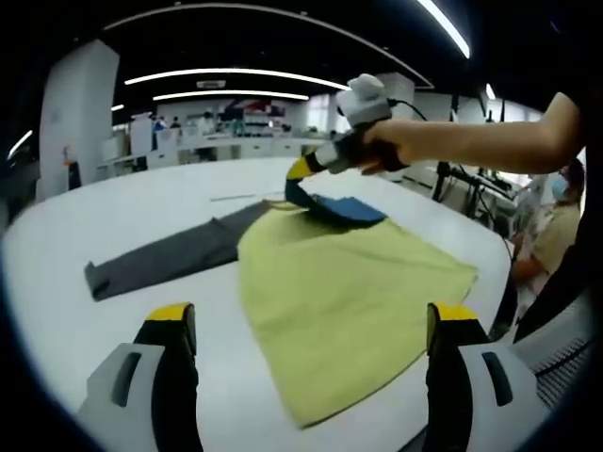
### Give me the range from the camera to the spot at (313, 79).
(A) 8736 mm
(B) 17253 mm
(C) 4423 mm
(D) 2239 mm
C

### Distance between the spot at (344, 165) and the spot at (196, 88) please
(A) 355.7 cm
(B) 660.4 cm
B

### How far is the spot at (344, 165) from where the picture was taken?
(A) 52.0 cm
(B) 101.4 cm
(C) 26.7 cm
C

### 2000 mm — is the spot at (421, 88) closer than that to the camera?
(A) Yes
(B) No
B

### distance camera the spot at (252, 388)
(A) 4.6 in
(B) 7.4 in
A

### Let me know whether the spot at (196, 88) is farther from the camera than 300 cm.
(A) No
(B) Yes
B

